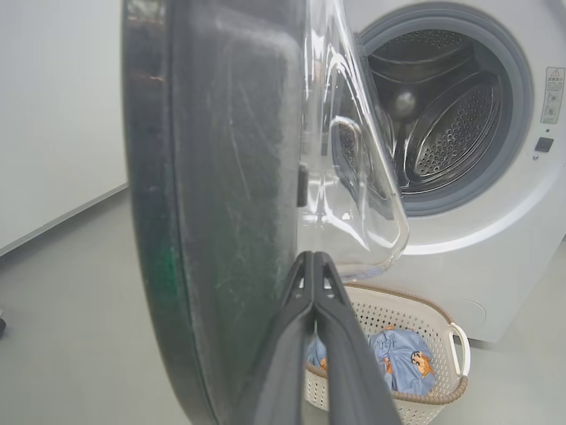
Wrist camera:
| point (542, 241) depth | 19 in. |
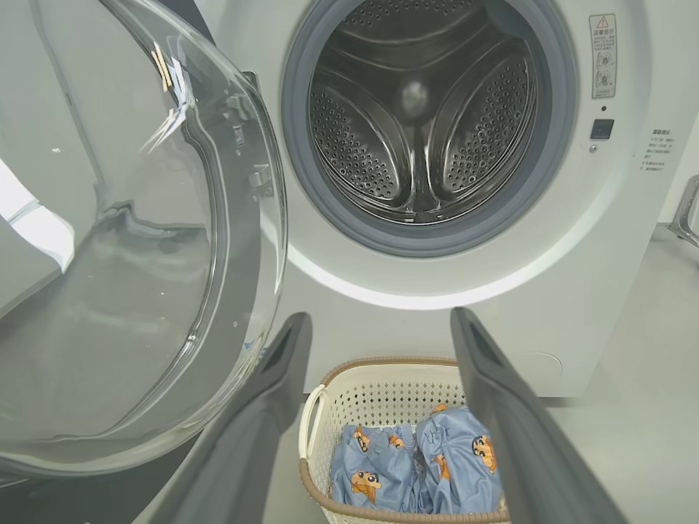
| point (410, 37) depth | 25 in. |
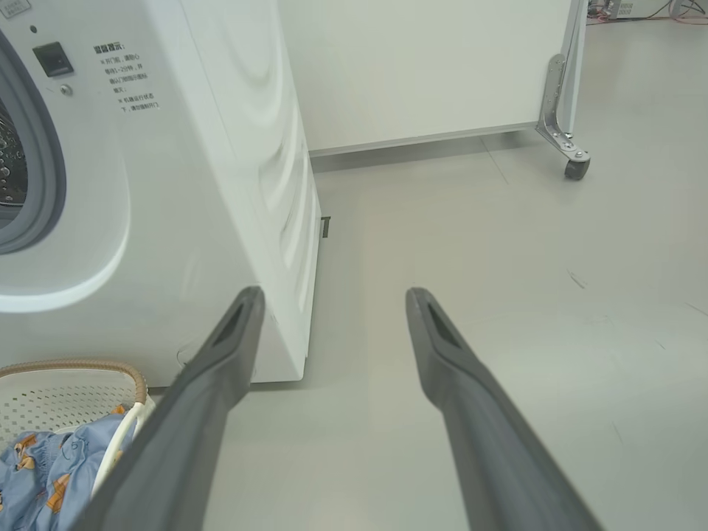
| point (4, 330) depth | 16 in. |
